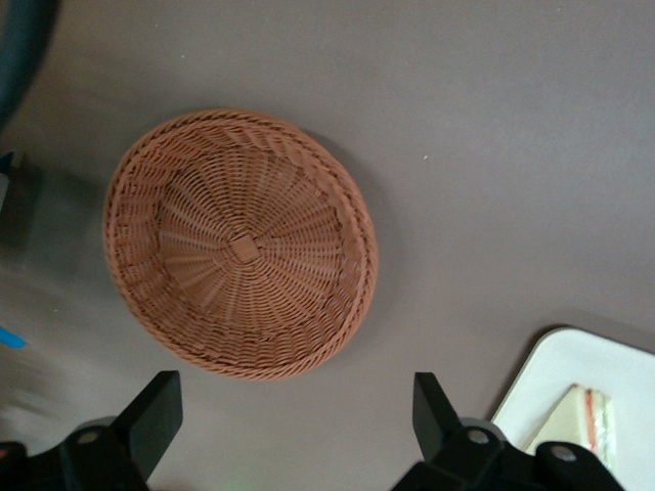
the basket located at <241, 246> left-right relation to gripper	left
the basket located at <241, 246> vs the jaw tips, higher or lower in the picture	higher
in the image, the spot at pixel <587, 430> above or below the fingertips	below
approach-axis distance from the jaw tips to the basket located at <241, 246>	0.287 metres
